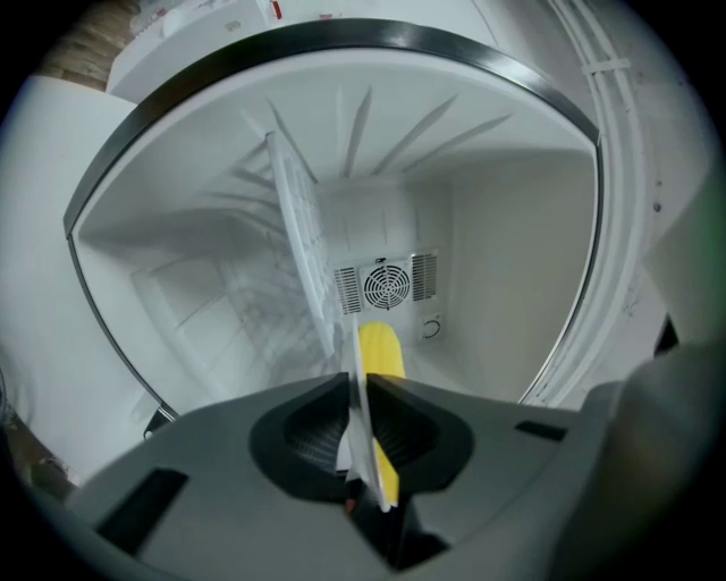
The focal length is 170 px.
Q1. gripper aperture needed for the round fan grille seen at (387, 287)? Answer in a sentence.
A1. The round fan grille seen at (387, 287) is roughly 80 millimeters across.

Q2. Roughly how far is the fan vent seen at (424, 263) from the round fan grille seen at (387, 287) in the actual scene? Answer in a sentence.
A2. The 3D distance between the fan vent seen at (424, 263) and the round fan grille seen at (387, 287) comes to 80 millimeters.

